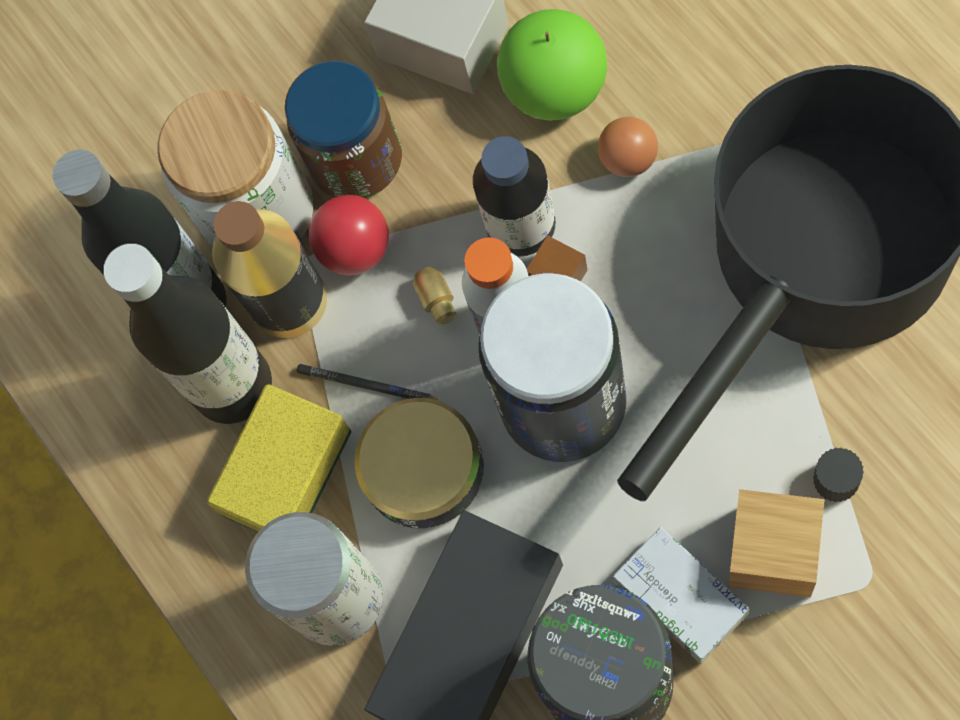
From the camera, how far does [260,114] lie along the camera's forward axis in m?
1.128

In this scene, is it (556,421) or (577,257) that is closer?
(556,421)

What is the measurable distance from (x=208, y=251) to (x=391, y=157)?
0.504ft

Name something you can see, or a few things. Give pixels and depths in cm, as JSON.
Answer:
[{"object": "pencil", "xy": [362, 383], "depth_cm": 118.3}, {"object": "cap", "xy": [838, 474], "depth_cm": 110.3}]

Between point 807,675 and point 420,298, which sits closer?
point 807,675

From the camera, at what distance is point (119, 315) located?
123.0 cm

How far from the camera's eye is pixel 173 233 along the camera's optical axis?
1.098 m

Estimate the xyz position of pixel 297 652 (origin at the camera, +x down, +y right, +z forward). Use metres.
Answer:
(0.197, -0.123, 1.138)

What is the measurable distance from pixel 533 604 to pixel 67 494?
117.2cm

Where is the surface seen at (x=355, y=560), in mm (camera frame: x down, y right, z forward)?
(125, -77, 1048)

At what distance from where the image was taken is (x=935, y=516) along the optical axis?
3.657 ft

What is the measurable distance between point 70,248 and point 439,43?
0.314 meters

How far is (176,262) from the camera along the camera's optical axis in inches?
43.81

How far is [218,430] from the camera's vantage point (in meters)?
1.193

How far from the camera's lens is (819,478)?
43.47 inches

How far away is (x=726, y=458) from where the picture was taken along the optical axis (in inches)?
44.97

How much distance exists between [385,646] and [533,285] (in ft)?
0.895

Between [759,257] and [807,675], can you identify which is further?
[759,257]
